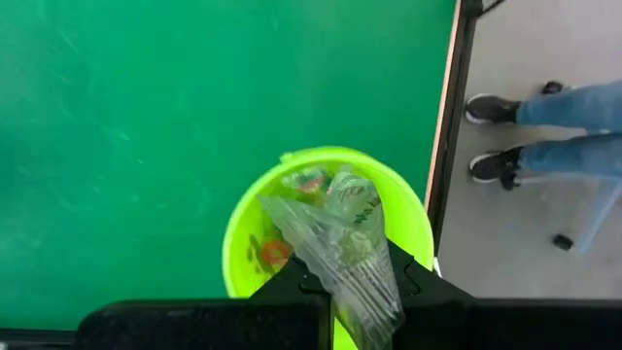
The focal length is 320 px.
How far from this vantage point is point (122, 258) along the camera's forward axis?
311 millimetres

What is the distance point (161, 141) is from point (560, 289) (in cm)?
169.4

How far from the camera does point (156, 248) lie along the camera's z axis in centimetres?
31.4

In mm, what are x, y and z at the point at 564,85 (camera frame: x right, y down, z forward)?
(1008, -374, 1253)

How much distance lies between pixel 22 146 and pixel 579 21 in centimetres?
173.1

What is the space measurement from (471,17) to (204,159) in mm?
317

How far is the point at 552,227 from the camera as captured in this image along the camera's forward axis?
4.306ft

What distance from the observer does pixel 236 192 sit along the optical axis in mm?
319

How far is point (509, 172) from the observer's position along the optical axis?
1.19 metres

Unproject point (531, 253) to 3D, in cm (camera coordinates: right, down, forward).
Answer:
(91.6, 31.7, 131.4)

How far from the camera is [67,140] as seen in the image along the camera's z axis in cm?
29.4

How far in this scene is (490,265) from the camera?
1297 mm

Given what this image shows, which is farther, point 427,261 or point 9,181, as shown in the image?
point 9,181

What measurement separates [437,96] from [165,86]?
0.910 ft

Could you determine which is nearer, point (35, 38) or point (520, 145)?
point (35, 38)

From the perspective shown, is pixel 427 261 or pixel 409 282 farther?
pixel 427 261

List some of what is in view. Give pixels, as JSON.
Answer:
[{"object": "clear wrapper", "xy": [335, 248]}]

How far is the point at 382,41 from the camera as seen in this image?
0.32 metres
